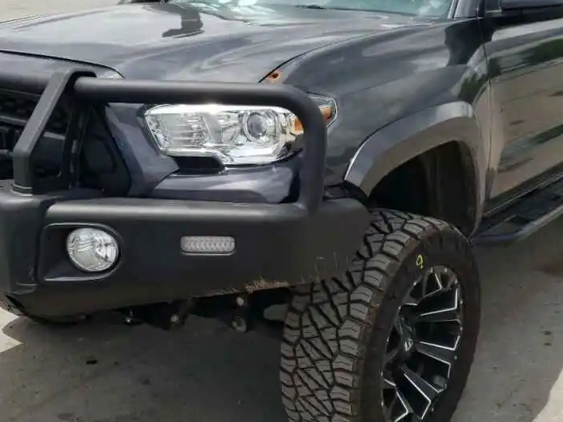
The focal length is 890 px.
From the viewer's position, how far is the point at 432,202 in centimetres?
331

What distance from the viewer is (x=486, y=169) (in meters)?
3.40

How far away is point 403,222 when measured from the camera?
2832mm

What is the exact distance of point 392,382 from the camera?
9.56 feet

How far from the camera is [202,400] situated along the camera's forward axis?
3.53m

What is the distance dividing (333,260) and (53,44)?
118cm

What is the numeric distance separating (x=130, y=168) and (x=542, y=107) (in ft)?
6.93

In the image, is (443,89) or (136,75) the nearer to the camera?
(136,75)

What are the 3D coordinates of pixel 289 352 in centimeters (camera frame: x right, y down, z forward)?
(2, 44, 275)

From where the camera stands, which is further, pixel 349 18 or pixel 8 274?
pixel 349 18

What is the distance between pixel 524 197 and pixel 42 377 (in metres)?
2.34

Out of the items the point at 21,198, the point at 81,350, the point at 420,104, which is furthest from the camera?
the point at 81,350

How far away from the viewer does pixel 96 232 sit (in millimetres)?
2433

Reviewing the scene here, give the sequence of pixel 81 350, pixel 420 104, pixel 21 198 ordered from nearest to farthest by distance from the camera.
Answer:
pixel 21 198, pixel 420 104, pixel 81 350

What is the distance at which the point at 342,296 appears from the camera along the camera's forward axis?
8.76 ft

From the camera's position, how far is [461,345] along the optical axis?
3154mm

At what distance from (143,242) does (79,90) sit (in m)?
0.47

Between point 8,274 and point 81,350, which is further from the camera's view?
point 81,350

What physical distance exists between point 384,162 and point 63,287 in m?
1.01

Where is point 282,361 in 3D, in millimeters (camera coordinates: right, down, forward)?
(3, 470, 2802)

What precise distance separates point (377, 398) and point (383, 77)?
39.8 inches

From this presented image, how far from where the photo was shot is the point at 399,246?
8.97ft

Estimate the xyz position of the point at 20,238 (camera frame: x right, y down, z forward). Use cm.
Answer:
(-70, 7, 240)
